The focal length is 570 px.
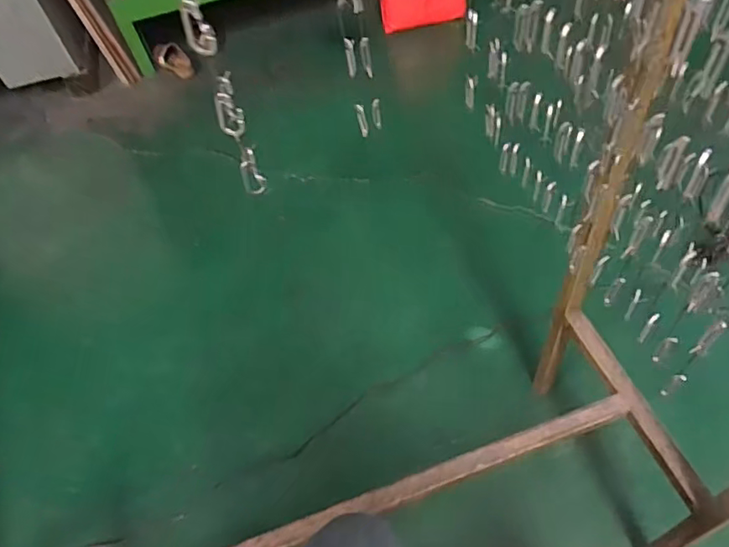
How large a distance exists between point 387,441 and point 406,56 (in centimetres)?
142.9

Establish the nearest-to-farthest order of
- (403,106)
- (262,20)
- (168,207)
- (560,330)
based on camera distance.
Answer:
1. (560,330)
2. (168,207)
3. (403,106)
4. (262,20)

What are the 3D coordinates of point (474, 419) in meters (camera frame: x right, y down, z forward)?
(0.245, 0.324, 1.253)

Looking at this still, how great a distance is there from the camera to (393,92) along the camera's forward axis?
2.06 meters

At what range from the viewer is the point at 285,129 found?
72.82 inches

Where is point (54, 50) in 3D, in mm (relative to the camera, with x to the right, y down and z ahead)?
(-1091, -789, 2025)

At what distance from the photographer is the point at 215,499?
3.664ft

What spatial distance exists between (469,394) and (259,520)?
20.23 inches

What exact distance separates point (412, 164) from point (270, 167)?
1.499 ft

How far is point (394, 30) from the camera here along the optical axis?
2.04 m

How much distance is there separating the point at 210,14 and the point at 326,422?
1.67 m

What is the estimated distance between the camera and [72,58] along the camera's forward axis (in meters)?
2.05

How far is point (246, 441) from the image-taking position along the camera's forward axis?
3.769 feet

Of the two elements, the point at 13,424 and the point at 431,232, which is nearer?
the point at 13,424

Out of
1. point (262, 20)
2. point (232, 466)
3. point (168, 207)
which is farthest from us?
point (262, 20)

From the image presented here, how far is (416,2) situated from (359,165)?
2.048 ft

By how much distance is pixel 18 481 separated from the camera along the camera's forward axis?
1165 millimetres

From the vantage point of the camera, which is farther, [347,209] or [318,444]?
[347,209]

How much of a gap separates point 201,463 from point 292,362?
10.72 inches

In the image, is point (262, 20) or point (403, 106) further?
point (262, 20)

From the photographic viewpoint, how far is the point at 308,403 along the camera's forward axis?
1.19 meters

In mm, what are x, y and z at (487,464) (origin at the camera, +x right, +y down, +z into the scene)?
(186, 286, 847)

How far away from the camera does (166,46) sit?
2135 mm
